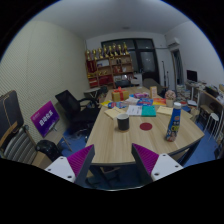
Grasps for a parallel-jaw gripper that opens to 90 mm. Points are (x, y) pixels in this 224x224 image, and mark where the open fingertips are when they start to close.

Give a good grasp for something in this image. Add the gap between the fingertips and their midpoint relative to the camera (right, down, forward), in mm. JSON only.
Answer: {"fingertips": [[116, 121], [130, 119]], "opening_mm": 90, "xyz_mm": [71, 58, 573]}

